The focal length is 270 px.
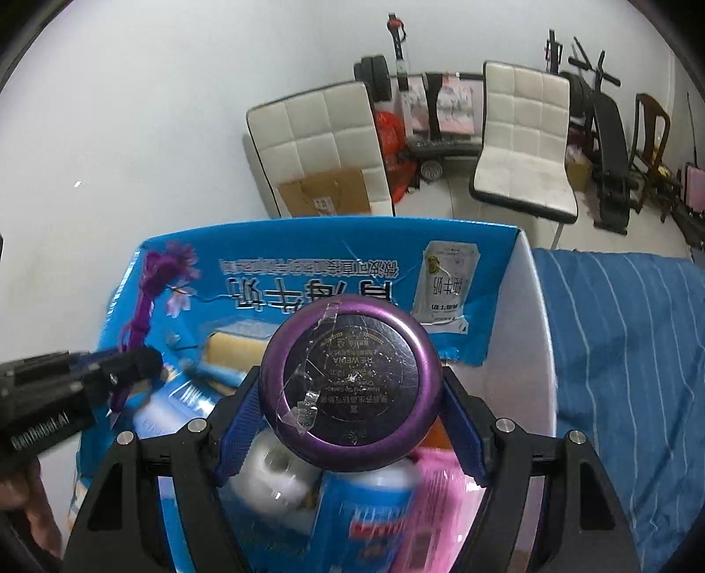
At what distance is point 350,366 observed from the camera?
0.103 m

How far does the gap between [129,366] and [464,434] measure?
0.176 m

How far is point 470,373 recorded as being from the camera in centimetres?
19.6

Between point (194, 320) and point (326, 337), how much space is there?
19.2cm

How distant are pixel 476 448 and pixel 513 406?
99mm

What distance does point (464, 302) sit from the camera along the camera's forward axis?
186mm

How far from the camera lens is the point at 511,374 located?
0.491 feet

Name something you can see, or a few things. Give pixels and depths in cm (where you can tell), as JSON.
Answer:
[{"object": "box", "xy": [520, 353], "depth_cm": 14.2}, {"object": "blue striped cover", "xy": [626, 375]}, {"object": "round purple tin", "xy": [350, 381], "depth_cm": 10.0}, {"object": "clip", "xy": [146, 300], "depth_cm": 20.7}, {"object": "blue can", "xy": [366, 520]}, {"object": "pink pack", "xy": [445, 507]}]

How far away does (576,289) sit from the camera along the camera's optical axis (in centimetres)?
20.0

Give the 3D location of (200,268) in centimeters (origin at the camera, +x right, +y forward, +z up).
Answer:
(-12.5, 20.0, 2.2)

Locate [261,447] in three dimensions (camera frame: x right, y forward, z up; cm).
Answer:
(-5.4, 13.9, -9.3)

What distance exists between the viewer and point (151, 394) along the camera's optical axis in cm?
14.8

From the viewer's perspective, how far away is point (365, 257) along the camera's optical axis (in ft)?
0.571

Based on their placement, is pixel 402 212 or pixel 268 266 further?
pixel 402 212

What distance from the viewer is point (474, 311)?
187 millimetres

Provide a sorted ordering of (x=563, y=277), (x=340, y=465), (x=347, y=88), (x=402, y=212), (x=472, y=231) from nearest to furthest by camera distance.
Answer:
(x=340, y=465) < (x=472, y=231) < (x=563, y=277) < (x=347, y=88) < (x=402, y=212)

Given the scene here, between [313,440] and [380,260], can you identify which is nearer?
[313,440]

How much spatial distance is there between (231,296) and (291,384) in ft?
0.461
